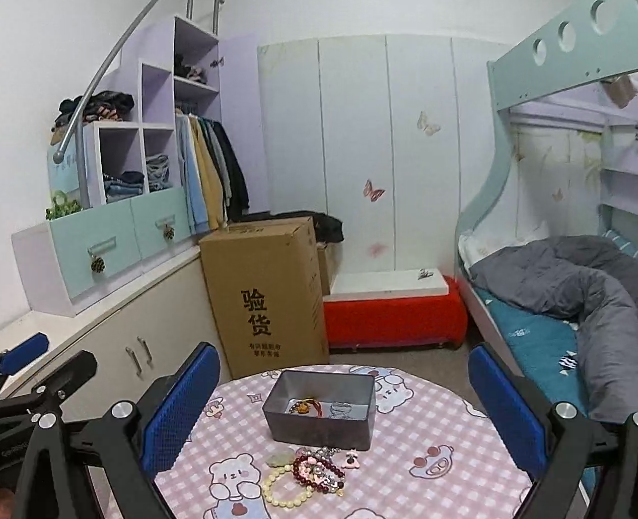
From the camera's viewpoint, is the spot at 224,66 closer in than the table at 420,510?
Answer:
no
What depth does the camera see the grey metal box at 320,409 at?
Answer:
around 44.8 centimetres
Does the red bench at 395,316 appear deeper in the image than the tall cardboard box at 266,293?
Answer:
yes
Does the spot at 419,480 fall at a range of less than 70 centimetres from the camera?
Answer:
yes
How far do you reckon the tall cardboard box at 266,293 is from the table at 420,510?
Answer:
around 106.5 centimetres
